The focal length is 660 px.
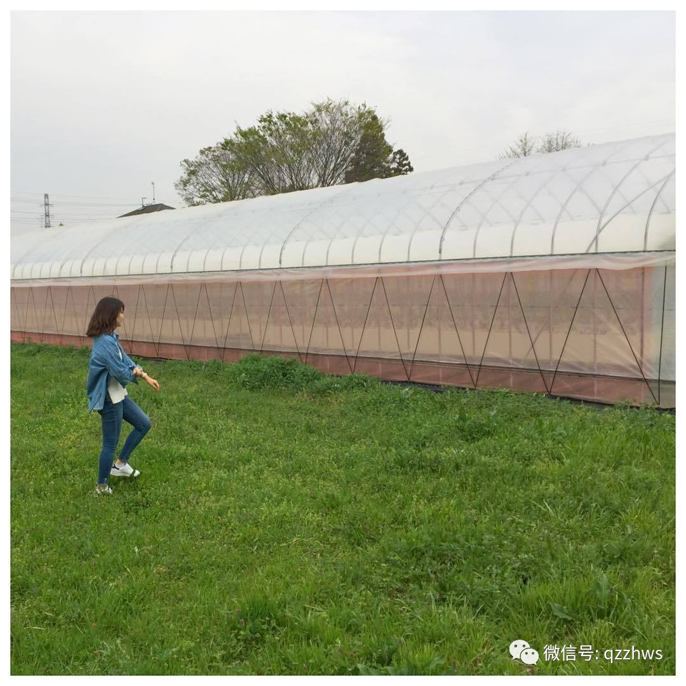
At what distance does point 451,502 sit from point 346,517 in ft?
3.06

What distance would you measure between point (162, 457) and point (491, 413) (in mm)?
4150

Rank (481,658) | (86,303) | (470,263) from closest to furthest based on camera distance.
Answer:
(481,658) < (470,263) < (86,303)

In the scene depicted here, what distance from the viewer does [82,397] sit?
439 inches

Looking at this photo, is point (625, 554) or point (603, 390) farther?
point (603, 390)

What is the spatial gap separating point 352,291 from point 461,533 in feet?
29.3

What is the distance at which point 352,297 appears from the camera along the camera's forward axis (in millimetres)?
13617

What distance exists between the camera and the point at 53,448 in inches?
321

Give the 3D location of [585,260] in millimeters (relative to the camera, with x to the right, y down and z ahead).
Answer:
(3775, -1281, 10227)

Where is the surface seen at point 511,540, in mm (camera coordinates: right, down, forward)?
(1281, 1503, 4988)

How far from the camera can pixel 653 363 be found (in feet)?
31.6

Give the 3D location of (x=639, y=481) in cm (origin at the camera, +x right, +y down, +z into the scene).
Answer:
(270, 126, 598)

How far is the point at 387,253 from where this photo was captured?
12.9 metres

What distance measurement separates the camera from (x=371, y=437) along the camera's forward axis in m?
8.36

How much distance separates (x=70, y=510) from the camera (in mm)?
6207

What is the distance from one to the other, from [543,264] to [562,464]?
16.0 ft

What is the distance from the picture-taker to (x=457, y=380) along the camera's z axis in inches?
468

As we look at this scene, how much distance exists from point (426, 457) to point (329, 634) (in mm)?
3213

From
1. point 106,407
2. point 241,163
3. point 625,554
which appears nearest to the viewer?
point 625,554

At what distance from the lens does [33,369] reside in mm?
15164

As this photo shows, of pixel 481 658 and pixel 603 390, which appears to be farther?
pixel 603 390

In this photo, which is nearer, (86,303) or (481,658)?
(481,658)

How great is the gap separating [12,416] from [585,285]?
30.7 feet
